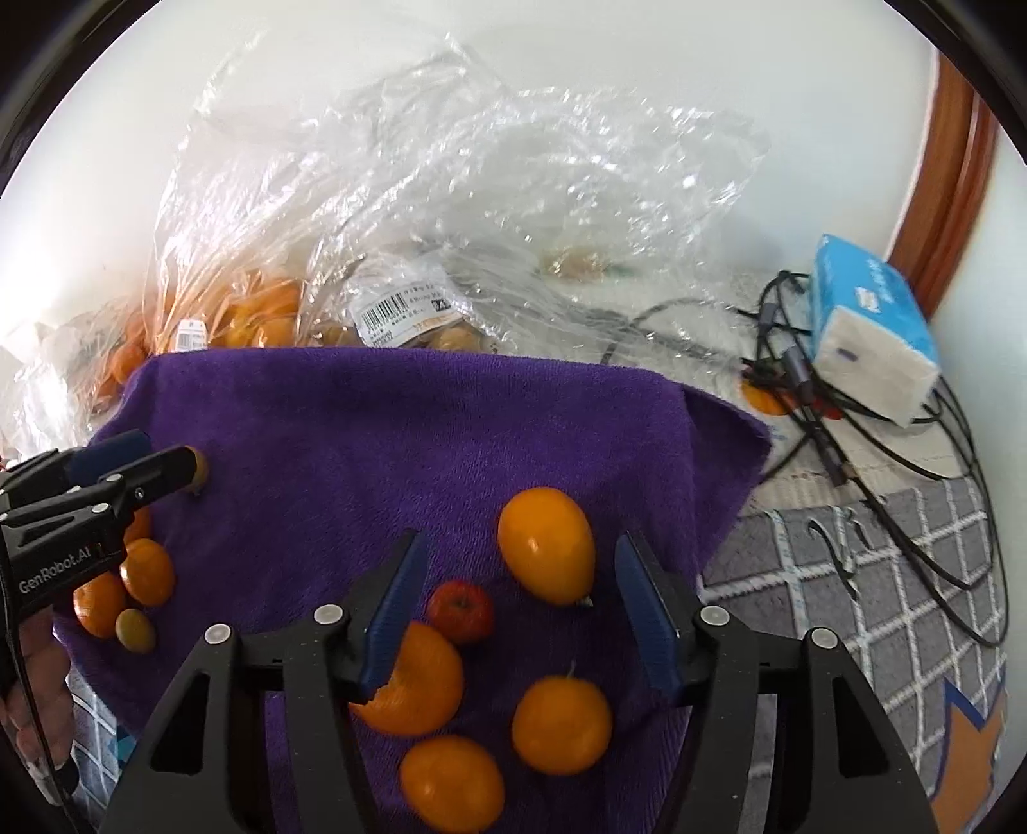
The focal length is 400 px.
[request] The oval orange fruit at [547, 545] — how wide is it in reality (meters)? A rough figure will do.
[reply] 0.03 m or so.
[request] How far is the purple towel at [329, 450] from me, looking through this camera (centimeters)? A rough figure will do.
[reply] I'd say 17 cm.
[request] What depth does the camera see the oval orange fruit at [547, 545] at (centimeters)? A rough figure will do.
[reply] Estimated at 12 cm.
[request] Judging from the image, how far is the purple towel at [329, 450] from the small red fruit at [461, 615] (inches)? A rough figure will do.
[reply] Straight line: 4 in.
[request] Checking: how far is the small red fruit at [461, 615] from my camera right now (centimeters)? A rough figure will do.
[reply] Somewhere near 12 cm.
